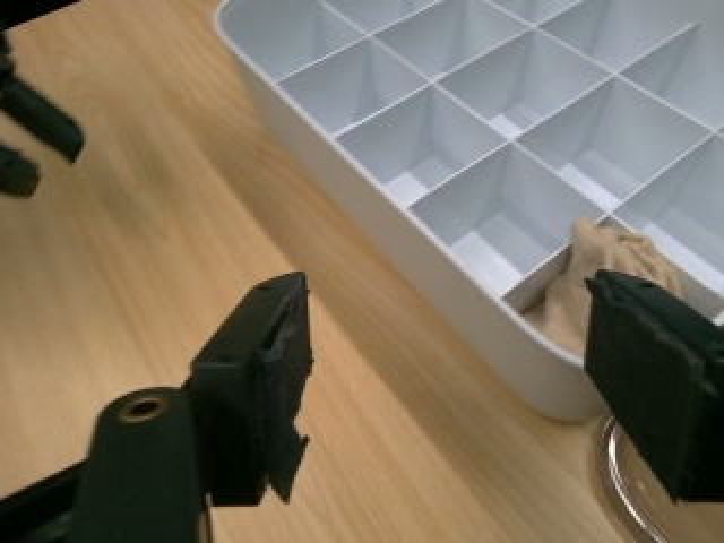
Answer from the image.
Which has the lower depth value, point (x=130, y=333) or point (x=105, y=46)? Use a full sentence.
Out of point (x=130, y=333) and point (x=105, y=46), closest to the camera is point (x=130, y=333).
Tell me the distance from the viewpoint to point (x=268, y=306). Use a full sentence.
The estimated depth of point (x=268, y=306) from the camera is 8.6 centimetres.
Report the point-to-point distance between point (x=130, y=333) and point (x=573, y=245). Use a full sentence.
The Euclidean distance from point (x=130, y=333) to point (x=573, y=245) measures 23.4 centimetres.
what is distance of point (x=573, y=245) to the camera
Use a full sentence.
Point (x=573, y=245) has a depth from the camera of 20.1 centimetres.
